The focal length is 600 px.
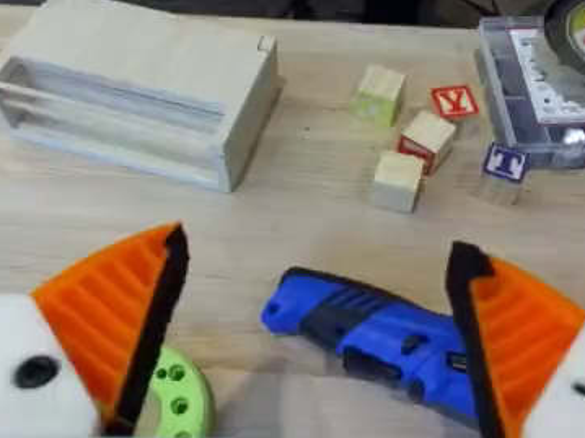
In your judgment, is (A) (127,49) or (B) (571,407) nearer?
(B) (571,407)

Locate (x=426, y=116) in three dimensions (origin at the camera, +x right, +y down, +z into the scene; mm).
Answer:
(97, -74, 428)

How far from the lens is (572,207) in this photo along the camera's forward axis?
0.424m

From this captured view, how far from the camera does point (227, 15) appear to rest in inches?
72.15

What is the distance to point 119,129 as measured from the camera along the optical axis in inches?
17.50

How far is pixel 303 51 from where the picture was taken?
1.662 ft

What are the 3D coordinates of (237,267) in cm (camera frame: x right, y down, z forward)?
(-3.7, 3.3, 40.1)

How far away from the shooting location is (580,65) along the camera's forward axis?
1.350 ft

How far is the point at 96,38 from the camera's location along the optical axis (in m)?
0.440

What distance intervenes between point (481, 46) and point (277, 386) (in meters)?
0.303

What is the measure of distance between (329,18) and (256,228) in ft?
5.034

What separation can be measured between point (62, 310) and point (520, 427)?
100mm

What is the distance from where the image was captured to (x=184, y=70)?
1.385 feet

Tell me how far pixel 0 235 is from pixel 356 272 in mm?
245

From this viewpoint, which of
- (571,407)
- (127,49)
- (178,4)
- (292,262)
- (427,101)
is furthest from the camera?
(178,4)

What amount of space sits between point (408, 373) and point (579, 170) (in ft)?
0.735

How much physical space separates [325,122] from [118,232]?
0.176 m

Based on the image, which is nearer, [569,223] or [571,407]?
[571,407]

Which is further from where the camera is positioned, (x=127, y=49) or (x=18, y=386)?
(x=127, y=49)

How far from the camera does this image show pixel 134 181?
43.8 cm

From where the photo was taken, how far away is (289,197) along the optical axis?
16.93 inches

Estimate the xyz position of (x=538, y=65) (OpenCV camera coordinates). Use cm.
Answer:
(18.5, -11.5, 44.4)

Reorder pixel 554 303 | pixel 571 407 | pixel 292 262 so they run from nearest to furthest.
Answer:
pixel 571 407, pixel 554 303, pixel 292 262
